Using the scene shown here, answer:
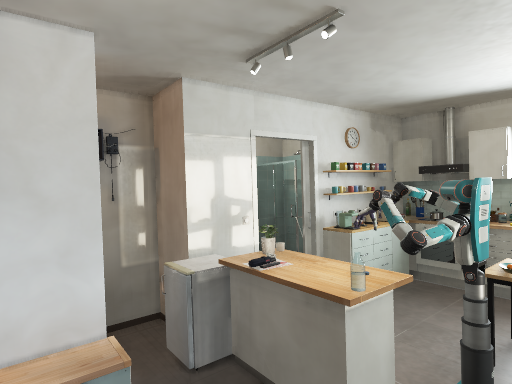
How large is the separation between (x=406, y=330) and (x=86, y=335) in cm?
288.1

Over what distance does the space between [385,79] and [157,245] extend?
10.078 ft

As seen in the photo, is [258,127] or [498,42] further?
[258,127]

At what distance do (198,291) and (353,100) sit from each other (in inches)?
120.28

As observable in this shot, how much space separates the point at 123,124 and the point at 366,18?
2607 mm

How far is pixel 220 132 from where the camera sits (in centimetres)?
335.6

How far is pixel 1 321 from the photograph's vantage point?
1.870m

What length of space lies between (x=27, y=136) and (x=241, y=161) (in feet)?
6.493

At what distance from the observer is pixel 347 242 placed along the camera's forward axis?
157.58 inches

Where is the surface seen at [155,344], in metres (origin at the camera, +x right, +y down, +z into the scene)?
(-0.967, 1.467, 3.139)

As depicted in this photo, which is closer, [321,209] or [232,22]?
[232,22]

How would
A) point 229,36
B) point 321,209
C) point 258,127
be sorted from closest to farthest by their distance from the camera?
point 229,36 → point 258,127 → point 321,209

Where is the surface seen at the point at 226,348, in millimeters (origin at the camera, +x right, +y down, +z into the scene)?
(-255, 1352, 2819)

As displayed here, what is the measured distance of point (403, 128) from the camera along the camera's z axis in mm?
5503

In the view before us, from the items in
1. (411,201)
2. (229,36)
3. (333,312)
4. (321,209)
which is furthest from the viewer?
(411,201)

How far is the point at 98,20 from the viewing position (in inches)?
79.49

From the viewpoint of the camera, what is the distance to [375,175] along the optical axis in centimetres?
505.5

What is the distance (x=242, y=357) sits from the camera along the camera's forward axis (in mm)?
2652

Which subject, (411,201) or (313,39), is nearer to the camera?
(313,39)

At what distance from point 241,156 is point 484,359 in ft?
8.463

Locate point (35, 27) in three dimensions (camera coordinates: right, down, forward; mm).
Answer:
(-1332, -994, 1972)

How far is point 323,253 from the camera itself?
4316 millimetres

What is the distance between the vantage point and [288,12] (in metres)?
1.997
